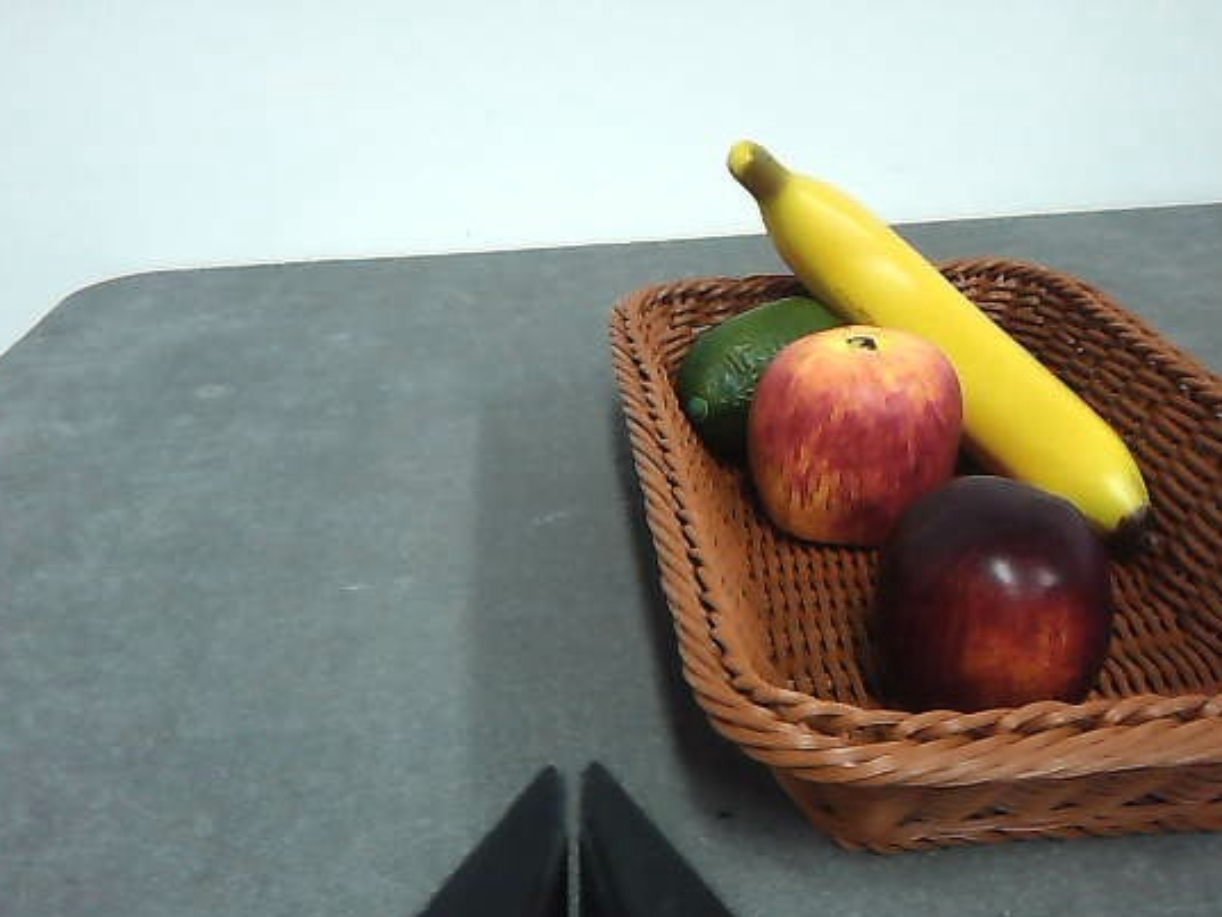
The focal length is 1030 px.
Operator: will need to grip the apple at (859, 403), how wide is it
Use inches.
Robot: approximately 2.6 inches
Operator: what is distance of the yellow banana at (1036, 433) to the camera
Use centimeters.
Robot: approximately 35.0 centimeters
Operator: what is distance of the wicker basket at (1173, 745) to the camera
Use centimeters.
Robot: approximately 20.6 centimeters
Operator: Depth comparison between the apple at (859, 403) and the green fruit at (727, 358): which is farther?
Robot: the green fruit
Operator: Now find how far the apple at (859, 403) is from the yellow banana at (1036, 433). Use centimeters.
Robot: approximately 7.4 centimeters
